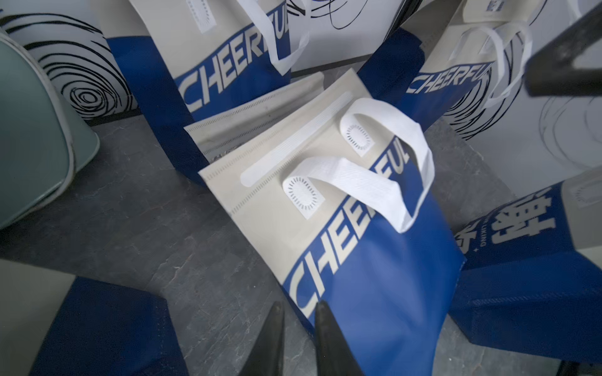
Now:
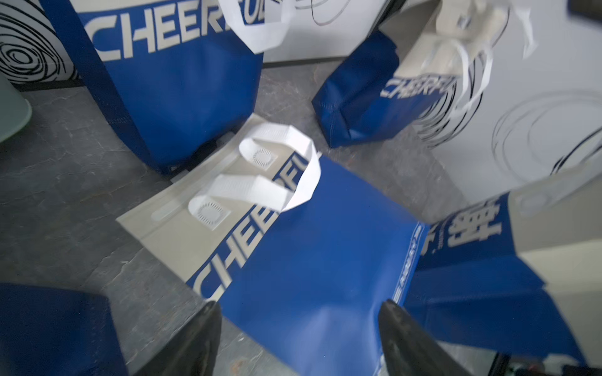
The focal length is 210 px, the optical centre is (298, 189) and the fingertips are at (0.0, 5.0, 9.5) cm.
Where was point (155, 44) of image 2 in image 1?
[222, 84]
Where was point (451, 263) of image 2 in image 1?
[498, 262]
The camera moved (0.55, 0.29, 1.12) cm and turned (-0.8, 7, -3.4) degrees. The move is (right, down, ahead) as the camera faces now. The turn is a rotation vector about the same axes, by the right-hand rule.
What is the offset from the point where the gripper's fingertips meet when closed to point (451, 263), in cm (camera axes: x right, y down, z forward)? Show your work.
In image 1: (498, 262)
Lens distortion: small
Corrected for the turn = (498, 262) rotated by (0.8, -7, 3.4) degrees = (449, 262)
Disparity in x = 449 - 451 = -2 px, too small to triangulate
Depth by eye ~ 27.0 cm
Right of the camera ~ 19.7 cm
Down from the camera ~ 8.8 cm
Offset = (right, down, depth) - fingertips = (19.7, 8.8, 27.0) - (0.0, 5.0, 9.5) = (19.7, 3.8, 17.5) cm
Between the fingers? no
